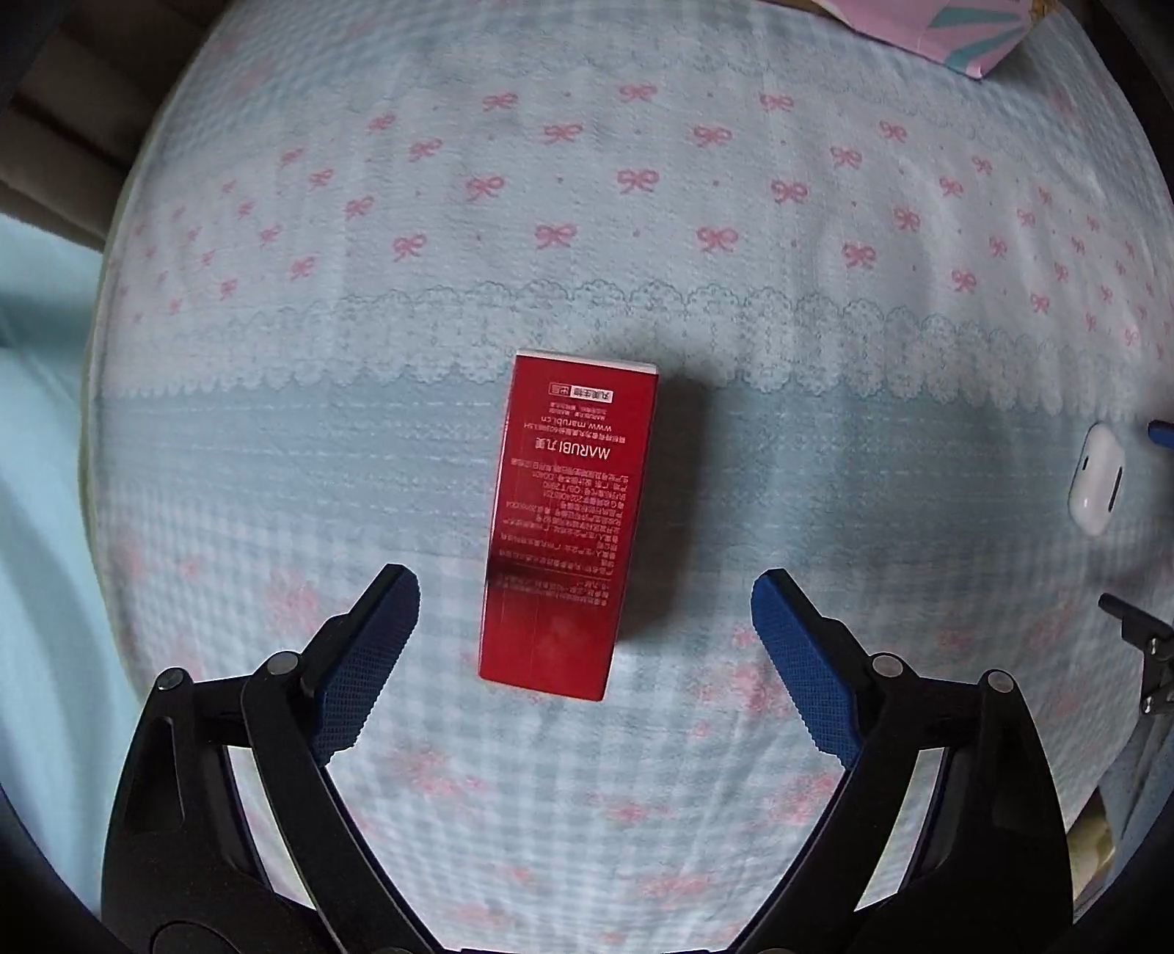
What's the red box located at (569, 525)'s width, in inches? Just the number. 1.5
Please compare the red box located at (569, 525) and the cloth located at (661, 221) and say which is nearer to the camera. red box
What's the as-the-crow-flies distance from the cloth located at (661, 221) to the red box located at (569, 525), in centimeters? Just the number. 11.2
